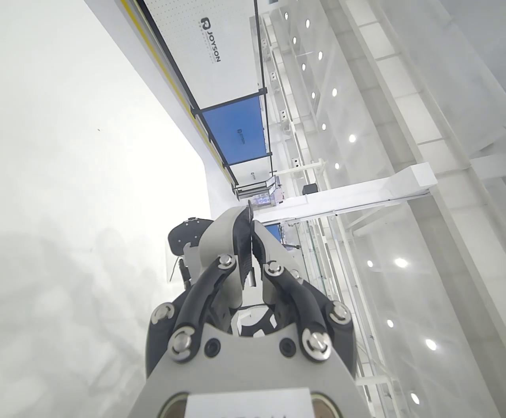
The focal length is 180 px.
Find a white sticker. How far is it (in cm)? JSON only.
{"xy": [276, 402], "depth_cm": 4.6}
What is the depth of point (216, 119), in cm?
263.7
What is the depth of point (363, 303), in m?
4.08
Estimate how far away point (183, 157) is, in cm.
54.3
